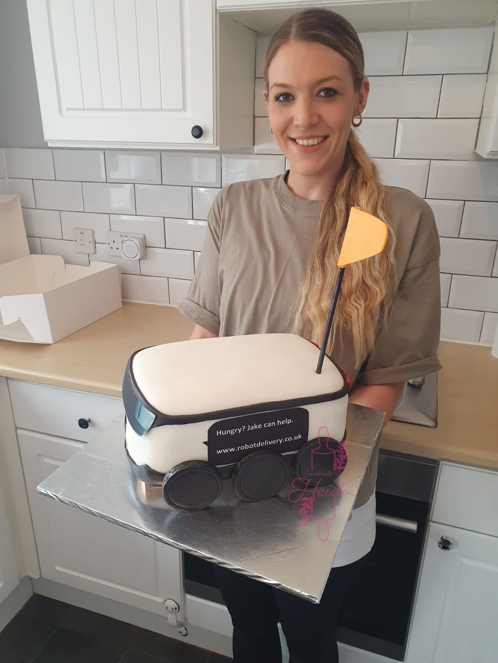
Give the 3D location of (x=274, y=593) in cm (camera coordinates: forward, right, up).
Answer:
(99, 5, -54)

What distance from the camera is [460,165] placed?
3.95 ft

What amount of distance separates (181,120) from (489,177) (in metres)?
0.77

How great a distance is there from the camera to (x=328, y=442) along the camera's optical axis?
22.2 inches

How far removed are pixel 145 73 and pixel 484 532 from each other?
3.96 ft

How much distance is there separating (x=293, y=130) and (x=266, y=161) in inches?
22.0

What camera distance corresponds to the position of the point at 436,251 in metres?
0.84

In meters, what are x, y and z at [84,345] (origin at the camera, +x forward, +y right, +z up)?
(1.30, -0.45, -0.04)

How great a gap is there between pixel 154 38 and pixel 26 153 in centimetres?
78

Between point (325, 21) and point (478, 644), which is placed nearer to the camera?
point (325, 21)

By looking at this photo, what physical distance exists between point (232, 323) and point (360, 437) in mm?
385

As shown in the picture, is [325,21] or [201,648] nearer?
[325,21]

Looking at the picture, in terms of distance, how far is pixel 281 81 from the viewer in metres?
0.79

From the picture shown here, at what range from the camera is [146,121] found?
1098 millimetres

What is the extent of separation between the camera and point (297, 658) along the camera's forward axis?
3.27 ft

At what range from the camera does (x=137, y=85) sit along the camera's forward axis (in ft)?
3.53

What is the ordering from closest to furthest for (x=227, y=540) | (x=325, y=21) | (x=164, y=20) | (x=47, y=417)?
(x=227, y=540) < (x=325, y=21) < (x=164, y=20) < (x=47, y=417)

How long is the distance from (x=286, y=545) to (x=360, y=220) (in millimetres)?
358

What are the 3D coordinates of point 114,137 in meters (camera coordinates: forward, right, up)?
(1.14, -0.32, 0.46)

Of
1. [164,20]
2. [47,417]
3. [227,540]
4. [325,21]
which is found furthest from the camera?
[47,417]

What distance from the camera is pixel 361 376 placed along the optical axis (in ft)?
2.93

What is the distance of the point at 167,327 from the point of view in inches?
57.1

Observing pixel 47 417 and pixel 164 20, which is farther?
pixel 47 417
